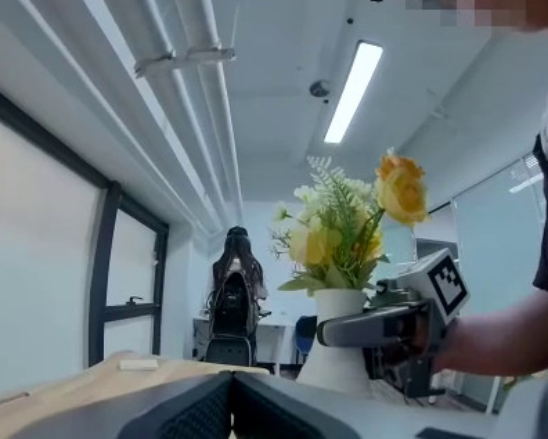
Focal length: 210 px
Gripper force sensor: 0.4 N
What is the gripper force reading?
The gripper force reading is 0.4 N.
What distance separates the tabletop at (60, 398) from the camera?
Depth: 24.8 centimeters.
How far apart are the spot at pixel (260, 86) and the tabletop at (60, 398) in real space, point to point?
288.7 centimeters
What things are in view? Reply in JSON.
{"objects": ["vase", "flowers", "gripper with a square marker", "table", "person's arm", "seated person with long hair", "chair", "ceiling light", "pipes", "window"]}
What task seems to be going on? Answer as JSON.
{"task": "handling a vase of flowers with a gripper"}
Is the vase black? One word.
White
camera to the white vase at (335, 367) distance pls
It's roughly 17.0 centimeters from the lens.
